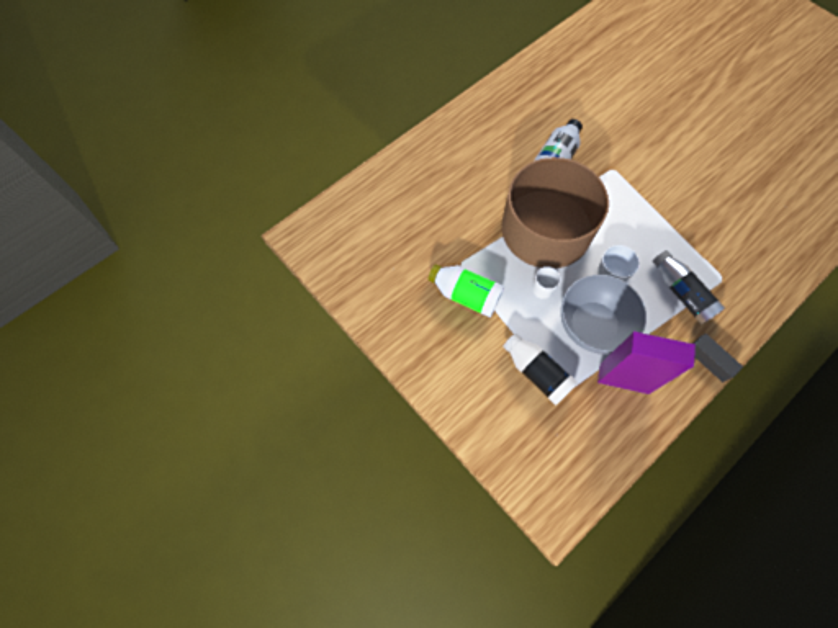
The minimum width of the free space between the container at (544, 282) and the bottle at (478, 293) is 51 millimetres.
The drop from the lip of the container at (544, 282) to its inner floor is 37 millimetres.
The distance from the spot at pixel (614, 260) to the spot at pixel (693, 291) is 133 millimetres.
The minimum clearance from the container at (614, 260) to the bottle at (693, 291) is 33 millimetres.
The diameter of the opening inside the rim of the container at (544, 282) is 37 millimetres.
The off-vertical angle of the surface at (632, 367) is 0 degrees.
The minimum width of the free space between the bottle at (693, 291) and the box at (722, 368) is 20 millimetres.
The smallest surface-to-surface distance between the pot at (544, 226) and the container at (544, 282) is 19 millimetres.
